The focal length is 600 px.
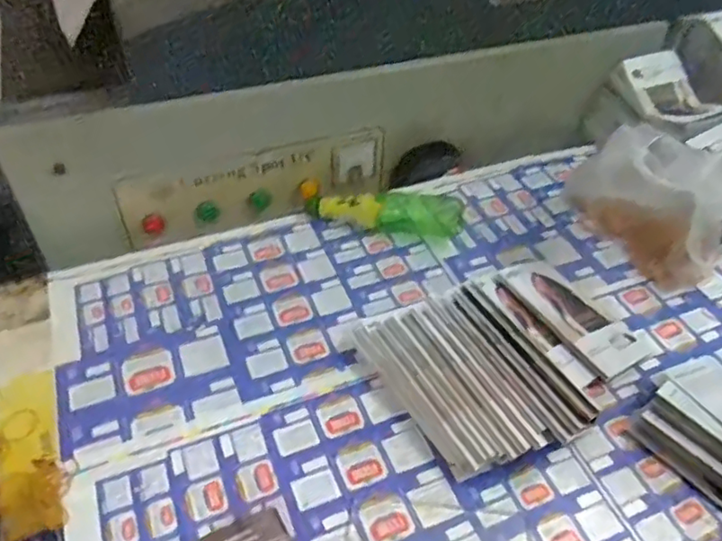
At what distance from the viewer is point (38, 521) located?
53.8 centimetres

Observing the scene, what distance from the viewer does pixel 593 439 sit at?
62.0 cm

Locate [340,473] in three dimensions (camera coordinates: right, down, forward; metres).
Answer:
(-0.020, 0.199, 0.586)

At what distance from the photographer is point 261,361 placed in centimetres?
67.5

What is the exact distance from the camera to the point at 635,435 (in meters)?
0.620

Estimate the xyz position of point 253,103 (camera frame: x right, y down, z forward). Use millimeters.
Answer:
(-149, -231, 826)

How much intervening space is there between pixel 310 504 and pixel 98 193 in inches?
19.60

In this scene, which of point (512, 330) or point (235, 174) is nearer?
point (512, 330)

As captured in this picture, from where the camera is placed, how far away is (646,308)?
764 millimetres

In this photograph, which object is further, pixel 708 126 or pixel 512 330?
pixel 708 126

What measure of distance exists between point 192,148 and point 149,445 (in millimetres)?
404

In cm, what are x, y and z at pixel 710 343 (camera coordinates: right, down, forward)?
(42.4, 8.9, 72.3)

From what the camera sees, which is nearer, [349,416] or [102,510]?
[102,510]

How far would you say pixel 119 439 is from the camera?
1.981ft

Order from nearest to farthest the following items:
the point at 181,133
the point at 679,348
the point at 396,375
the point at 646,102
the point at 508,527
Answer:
the point at 508,527
the point at 396,375
the point at 679,348
the point at 181,133
the point at 646,102

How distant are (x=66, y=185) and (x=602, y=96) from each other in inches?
33.95

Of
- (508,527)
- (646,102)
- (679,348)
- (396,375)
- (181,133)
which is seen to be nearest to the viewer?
(508,527)

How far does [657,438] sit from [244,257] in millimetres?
531

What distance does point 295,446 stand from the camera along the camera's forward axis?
60.4 centimetres

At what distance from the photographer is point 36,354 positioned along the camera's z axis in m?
0.671

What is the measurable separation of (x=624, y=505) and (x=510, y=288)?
26.4 cm

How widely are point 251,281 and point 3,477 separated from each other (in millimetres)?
335

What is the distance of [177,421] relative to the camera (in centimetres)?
62.1
